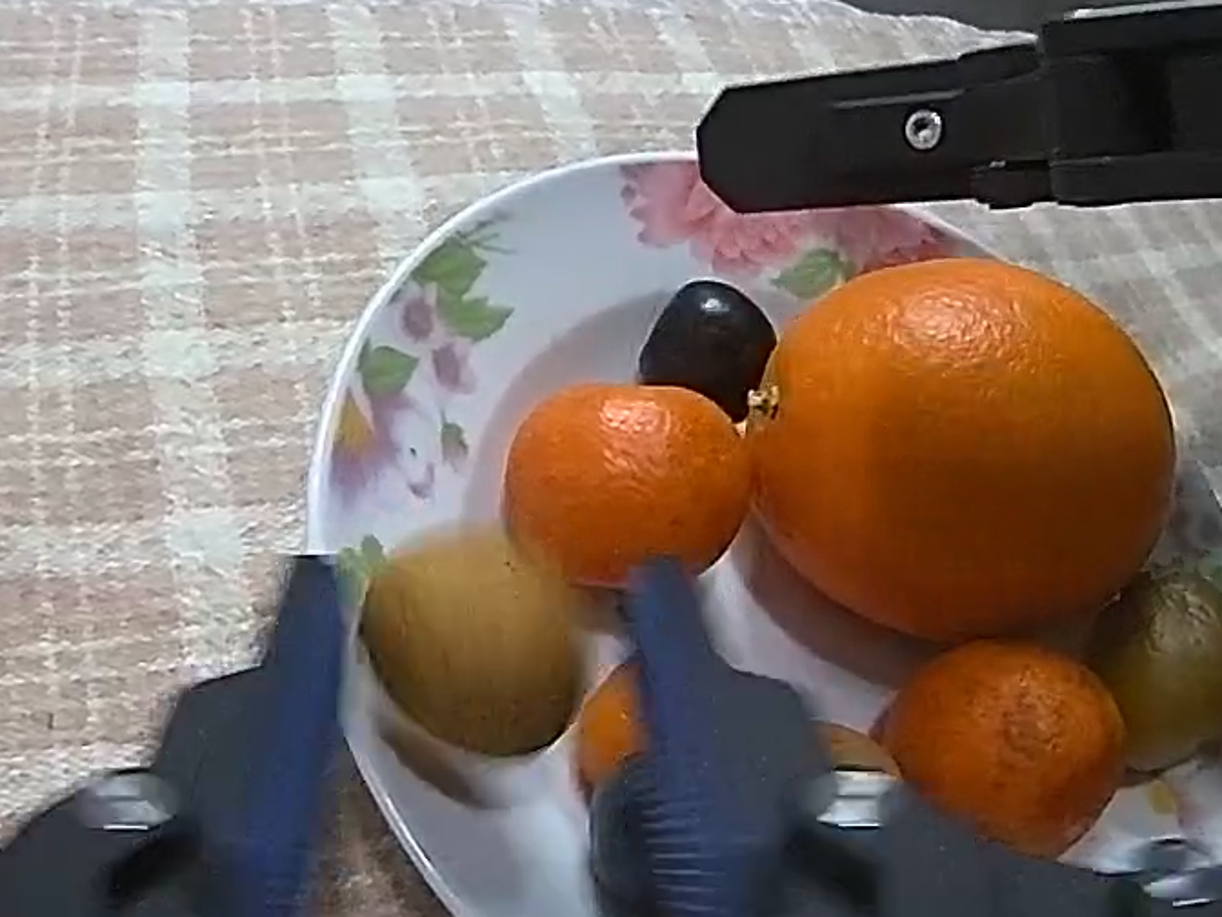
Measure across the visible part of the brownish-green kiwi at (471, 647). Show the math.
Real size ≈ 3.1 cm
Opposite edges: (471, 524), (471, 754)
Apparent size = 754 − 524 = 230 px
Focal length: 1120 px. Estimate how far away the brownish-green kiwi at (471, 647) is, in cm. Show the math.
Distance from the camera = focal length × real size ÷ apparent size = 1120 × 3.1 ÷ 230 = 15.1 cm
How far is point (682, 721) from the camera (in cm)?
9.0
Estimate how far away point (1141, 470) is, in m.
0.152
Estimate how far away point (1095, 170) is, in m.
0.101
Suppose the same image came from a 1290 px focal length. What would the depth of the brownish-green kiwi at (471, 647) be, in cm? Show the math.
Distance from the camera = focal length × real size ÷ apparent size = 1290 × 3.1 ÷ 230 = 17.4 cm
